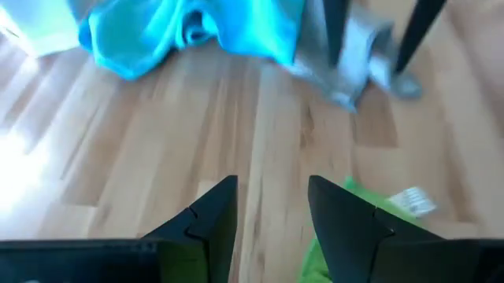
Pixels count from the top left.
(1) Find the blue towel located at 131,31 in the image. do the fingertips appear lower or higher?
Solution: lower
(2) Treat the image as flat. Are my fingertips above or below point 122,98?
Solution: below
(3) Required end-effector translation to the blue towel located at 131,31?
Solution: 16.1 cm to the left, 8.0 cm up and 24.3 cm forward
